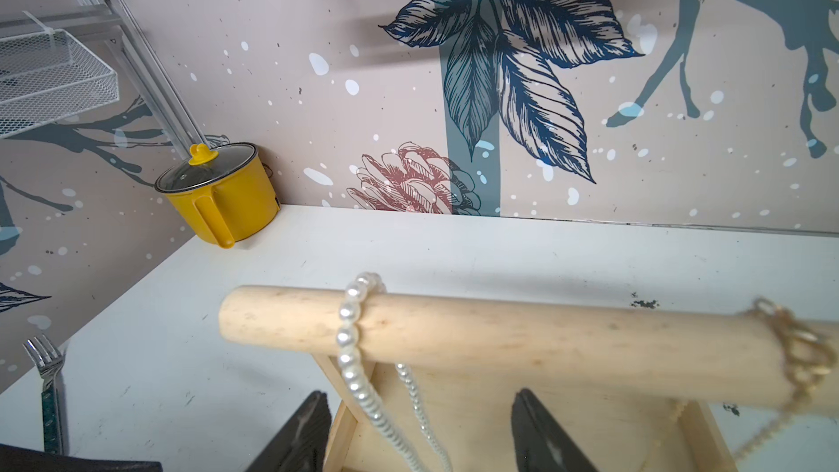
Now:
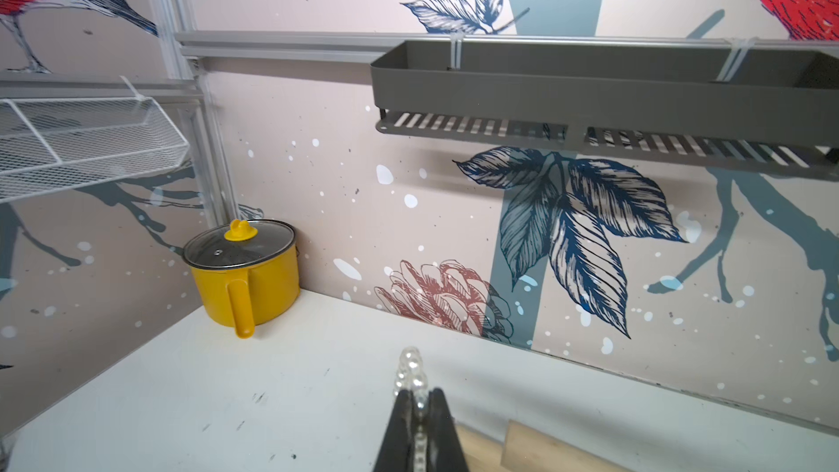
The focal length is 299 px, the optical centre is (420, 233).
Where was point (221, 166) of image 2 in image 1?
[173, 98]
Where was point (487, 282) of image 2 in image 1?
[446, 158]
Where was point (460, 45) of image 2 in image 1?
out of view
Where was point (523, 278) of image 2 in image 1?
[479, 144]
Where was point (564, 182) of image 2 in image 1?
[498, 17]
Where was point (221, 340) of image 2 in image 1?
[212, 255]
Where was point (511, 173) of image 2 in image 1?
[441, 22]
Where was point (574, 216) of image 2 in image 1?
[516, 57]
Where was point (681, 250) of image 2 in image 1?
[637, 67]
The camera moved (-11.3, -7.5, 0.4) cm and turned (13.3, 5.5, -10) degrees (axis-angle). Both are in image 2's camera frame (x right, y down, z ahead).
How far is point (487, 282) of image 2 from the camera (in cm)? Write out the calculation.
Same point in image 1: (446, 158)
Lens distortion: small
Corrected for the turn = (446, 158) rotated by (-13.3, -5.5, 10) degrees = (423, 232)
Shift in x = 423 - 487 = -64 px
Pixels from centre = 423 - 420 = 3 px
Depth = (focal length × move right - pixels from centre × move ahead) / shift = (299 × (-11.3) - 3 × 0.4) / (-64) = (-3378.7 - 1.2) / (-64) = -3379.9 / (-64) = 52.8 cm
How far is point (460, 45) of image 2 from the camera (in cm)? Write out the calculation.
Same point in image 1: out of view, so can't triangulate
Estimated depth ≈ 35.4 cm
